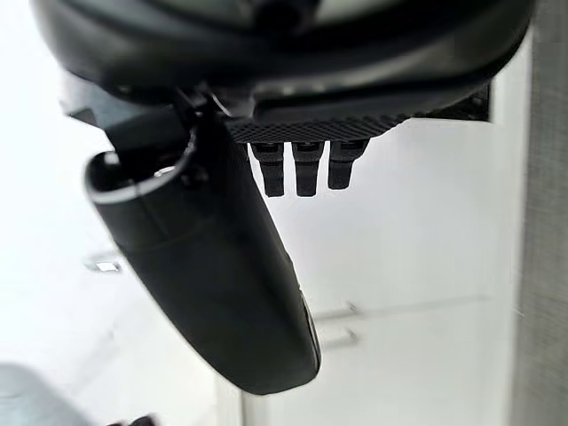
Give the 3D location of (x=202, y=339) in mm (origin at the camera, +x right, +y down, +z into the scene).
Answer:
(-20, 29, 63)

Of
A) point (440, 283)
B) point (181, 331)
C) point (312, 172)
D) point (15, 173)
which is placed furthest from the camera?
point (440, 283)

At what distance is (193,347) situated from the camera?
0.210ft

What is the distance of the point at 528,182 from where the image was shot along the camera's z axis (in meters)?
0.665

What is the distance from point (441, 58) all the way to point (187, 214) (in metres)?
0.054

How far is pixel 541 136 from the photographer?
24.83 inches

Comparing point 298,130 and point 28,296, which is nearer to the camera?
point 298,130

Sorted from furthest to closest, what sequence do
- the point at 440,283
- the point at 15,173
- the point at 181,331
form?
the point at 440,283 > the point at 15,173 > the point at 181,331

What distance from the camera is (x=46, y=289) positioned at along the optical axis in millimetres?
565

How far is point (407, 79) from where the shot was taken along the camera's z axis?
0.163 feet

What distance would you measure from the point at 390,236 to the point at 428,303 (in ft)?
0.699

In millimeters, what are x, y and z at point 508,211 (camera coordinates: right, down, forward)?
(592, -16, 715)

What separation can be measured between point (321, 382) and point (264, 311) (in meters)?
0.650

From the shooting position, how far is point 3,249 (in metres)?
0.538

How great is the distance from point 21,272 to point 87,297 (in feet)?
0.449

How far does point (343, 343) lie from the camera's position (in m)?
0.614

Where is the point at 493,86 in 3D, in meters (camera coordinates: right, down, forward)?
(0.532, -0.341, 0.686)

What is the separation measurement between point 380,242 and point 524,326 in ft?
1.537

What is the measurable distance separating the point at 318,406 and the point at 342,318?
0.678ft

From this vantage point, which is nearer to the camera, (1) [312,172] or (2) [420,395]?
(1) [312,172]

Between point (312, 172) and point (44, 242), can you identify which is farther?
point (44, 242)

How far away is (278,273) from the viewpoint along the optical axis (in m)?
0.064

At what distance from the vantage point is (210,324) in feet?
0.200
